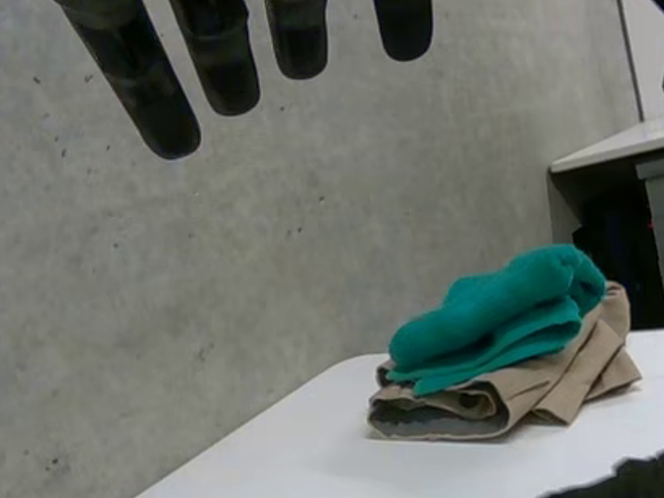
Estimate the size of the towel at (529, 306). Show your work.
Actual size ~ 22.5 cm
Edges: (389, 353), (605, 281)
Size in the image = sqrt((605 - 389)**2 + (353 - 281)**2) = 228 px
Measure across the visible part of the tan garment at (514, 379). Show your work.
Actual size ~ 25.8 cm
Edges: (375, 430), (622, 340)
Size in the image = sqrt((622 - 375)**2 + (430 - 340)**2) = 263 px
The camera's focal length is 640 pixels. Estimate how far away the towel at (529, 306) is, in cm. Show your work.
Depth = focal length * actual size / size in the image = 640 * 22.5 / 228 = 63.2 cm
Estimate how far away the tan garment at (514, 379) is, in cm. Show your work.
Depth = focal length * actual size / size in the image = 640 * 25.8 / 263 = 62.8 cm
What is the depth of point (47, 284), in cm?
63.9
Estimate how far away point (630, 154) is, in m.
1.639
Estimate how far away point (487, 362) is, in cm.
58.7
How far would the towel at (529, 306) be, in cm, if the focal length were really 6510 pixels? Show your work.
Depth = focal length * actual size / size in the image = 6510 * 22.5 / 228 = 642.4 cm
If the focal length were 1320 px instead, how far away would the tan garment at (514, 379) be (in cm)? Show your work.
Depth = focal length * actual size / size in the image = 1320 * 25.8 / 263 = 129.5 cm
